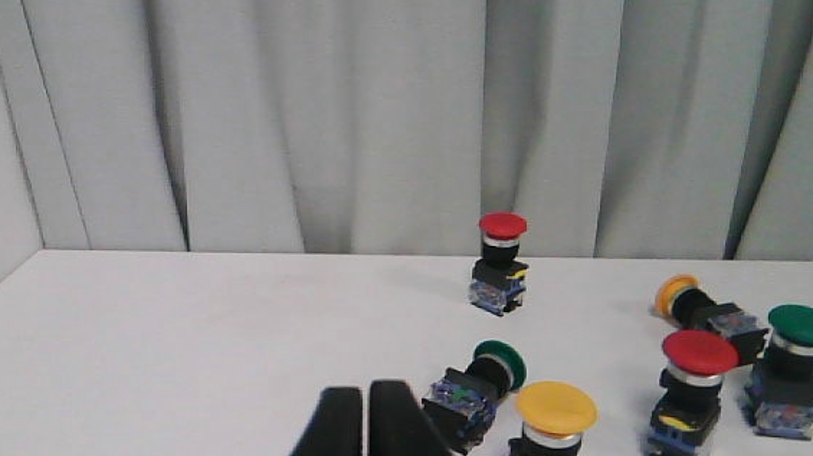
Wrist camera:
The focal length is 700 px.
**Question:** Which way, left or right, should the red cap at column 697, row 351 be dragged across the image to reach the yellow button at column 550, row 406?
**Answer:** Left

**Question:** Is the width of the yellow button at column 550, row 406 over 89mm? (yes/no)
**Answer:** No

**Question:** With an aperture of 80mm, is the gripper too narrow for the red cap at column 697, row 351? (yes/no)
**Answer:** No

